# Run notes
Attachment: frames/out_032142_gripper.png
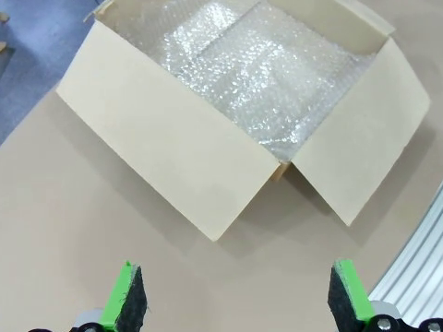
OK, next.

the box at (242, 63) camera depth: 51.1cm
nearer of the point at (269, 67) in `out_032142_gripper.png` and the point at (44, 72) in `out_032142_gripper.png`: The point at (269, 67) in `out_032142_gripper.png`
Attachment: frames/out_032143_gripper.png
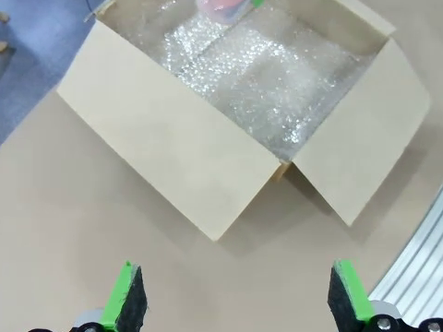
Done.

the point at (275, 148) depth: 46.6cm
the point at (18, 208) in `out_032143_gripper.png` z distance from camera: 47.3cm
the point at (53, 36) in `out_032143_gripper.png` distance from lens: 176.4cm
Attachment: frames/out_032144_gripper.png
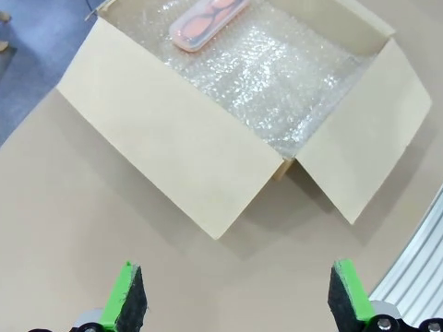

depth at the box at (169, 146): 41.0cm
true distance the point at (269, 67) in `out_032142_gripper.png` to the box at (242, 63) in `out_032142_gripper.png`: 4.3cm
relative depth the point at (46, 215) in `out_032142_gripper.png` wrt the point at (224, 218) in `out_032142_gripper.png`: 7.7cm
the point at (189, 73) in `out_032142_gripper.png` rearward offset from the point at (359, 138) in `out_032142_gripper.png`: 11.7cm
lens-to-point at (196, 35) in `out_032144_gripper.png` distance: 50.6cm
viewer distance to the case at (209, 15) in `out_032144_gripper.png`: 51.5cm
